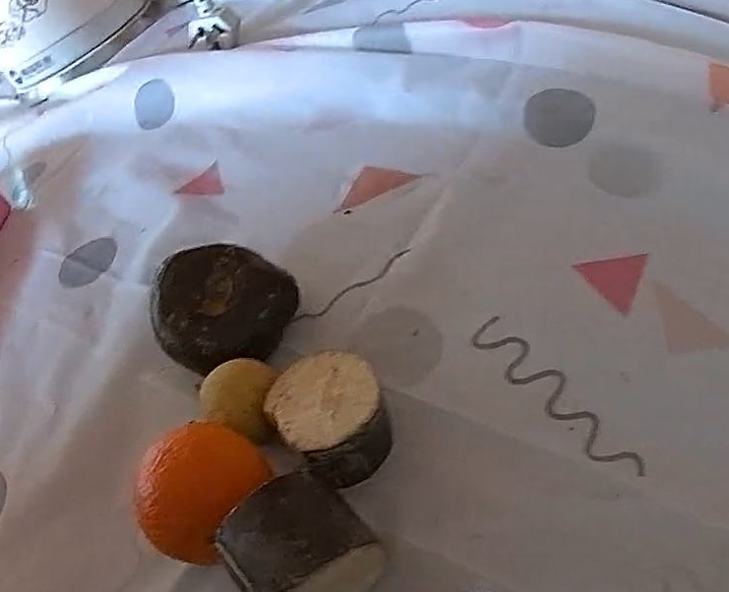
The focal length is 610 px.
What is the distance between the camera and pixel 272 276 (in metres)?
0.200

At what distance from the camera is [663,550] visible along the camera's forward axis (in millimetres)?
134

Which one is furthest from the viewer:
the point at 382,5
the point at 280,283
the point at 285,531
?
the point at 382,5

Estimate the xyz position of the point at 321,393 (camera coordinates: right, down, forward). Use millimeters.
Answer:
(-12, 27, 164)

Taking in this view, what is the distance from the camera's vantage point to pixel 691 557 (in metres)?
0.130

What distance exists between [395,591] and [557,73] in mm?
217

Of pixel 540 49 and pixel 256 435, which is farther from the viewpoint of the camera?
pixel 540 49

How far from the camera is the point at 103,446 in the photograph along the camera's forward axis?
0.644 feet

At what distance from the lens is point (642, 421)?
0.159 metres

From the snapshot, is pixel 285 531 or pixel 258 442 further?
pixel 258 442

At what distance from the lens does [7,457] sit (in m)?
0.206

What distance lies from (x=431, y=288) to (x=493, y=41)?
12.9cm

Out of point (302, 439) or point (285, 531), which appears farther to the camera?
point (302, 439)

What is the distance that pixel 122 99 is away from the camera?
34.0cm

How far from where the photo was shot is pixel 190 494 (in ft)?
0.463

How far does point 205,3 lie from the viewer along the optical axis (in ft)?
1.192

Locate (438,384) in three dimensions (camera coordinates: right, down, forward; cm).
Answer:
(2.3, 2.7, 18.3)

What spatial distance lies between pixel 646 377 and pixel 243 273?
13.3cm

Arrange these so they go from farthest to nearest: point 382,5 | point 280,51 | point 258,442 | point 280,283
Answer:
point 382,5
point 280,51
point 280,283
point 258,442

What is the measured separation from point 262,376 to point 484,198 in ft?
0.365

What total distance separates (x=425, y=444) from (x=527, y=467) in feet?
0.101

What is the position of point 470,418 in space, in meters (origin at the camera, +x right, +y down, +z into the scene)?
(0.031, 0.035, 0.173)

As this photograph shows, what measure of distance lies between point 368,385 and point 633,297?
9.4 cm
